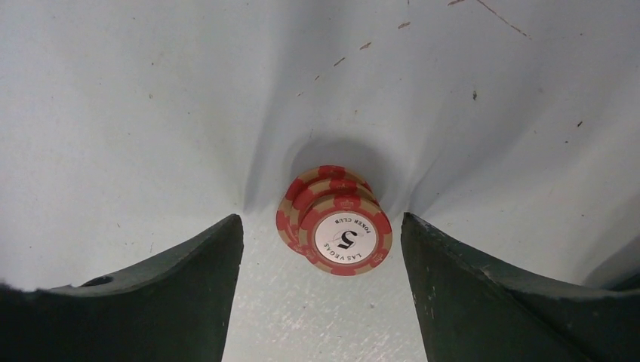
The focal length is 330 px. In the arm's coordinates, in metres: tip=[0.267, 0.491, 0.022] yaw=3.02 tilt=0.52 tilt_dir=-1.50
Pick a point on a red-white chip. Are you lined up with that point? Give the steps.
Red-white chip: pixel (345, 237)
Going straight down, the gripper lands at: (321, 219)
Error right in the image ≈ 0.012 m
Error up in the image ≈ 0.003 m
Image right, in the arm's axes = (cos(yaw), sin(yaw)) = (cos(3.02), sin(3.02)) = (-0.993, 0.121)
Image up, in the arm's axes = (-sin(yaw), cos(yaw)) = (-0.121, -0.993)
Move = error right × image right + error up × image up = 0.012 × (-0.993, 0.121) + 0.003 × (-0.121, -0.993) = (-0.012, -0.002) m
New position = tip + move = (0.267, 0.491) + (-0.012, -0.002) = (0.255, 0.489) m
Length of the move = √((-0.012)² + (-0.002)²) = 0.012 m
Lined up (within 0.02 m)? 0.012 < 0.02, so yes
